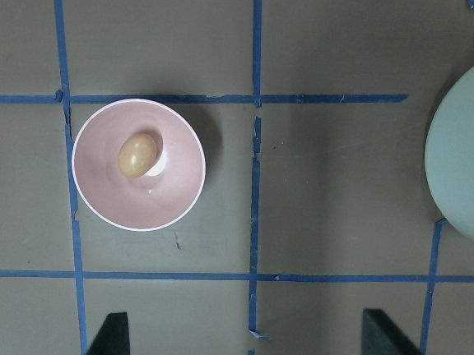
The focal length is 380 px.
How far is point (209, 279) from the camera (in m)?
0.52
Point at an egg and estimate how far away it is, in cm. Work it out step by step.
Location: (138, 154)
Opposite edges: (121, 171), (153, 139)
Size in the image = sqrt((153 - 121)^2 + (171 - 139)^2) = 45 px
Real size: about 5.5 cm
Depth = focal length * real size / size in the image = 380 * 5.5 / 45 = 46.4 cm
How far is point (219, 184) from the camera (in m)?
0.50
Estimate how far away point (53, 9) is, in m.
0.46
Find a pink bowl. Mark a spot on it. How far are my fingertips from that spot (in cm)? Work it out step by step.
Where the fingertips would meet: at (242, 320), depth: about 16.0 cm
Pink bowl: at (147, 203), depth: about 47.7 cm
Forward = object depth - fingertip depth = 47.7 - 16.0 = 31.7 cm
Right of the fingertips: about -9.5 cm
Down from the fingertips: about -3.2 cm
Total distance = sqrt(forward^2 + right^2 + down^2) = sqrt(31.7^2 + (-9.5)^2 + (-3.2)^2) = 33.2 cm
